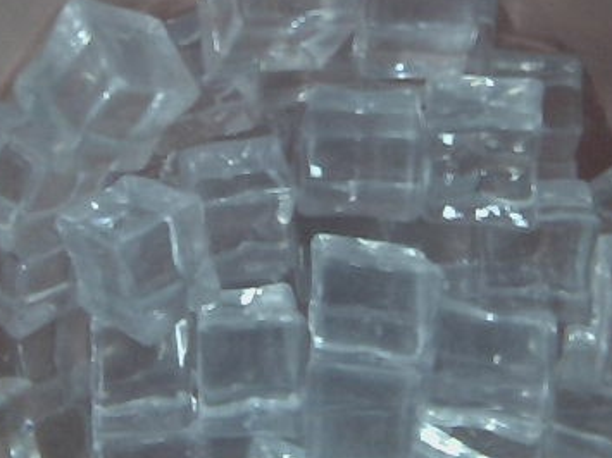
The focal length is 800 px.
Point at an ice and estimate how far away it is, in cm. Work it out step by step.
Pixel: (133, 238)
Opposite edges: (119, 179), (165, 336)
Size in pixels = √((165 − 119)² + (336 − 179)²) = 164 px
Real size ≈ 3.2 cm
Depth = focal length × real size / size in pixels = 800 × 3.2 / 164 = 15.6 cm
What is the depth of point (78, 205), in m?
0.151
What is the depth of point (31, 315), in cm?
15.6
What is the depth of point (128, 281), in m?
0.155
